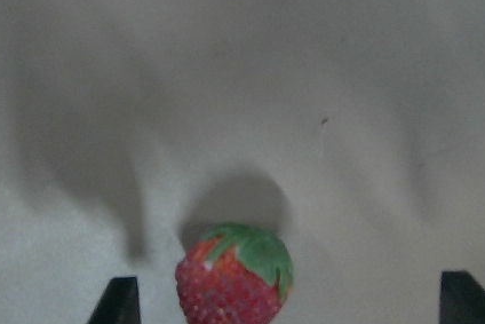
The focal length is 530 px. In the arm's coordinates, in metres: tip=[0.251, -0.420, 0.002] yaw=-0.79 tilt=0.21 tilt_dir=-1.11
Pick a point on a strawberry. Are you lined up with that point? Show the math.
Strawberry: pixel (236, 276)
Where the gripper would land: (286, 289)
Gap right in the picture ≈ -0.017 m
Gap up in the picture ≈ 0.014 m
Picture right, in the arm's axes = (cos(yaw), sin(yaw)) = (cos(-0.79), sin(-0.79)) = (0.704, -0.710)
Picture up, in the arm's axes = (-sin(yaw), cos(yaw)) = (0.710, 0.704)
Move = gap right × picture right + gap up × picture up = -0.017 × (0.704, -0.710) + 0.014 × (0.710, 0.704) = (-0.002, 0.022) m
New position = tip + move = (0.251, -0.420) + (-0.002, 0.022) = (0.249, -0.398) m
Distance to move = √((-0.002)² + 0.022²) = 0.022 m
Lined up (within 0.02 m)? 0.022 ≥ 0.02, so no
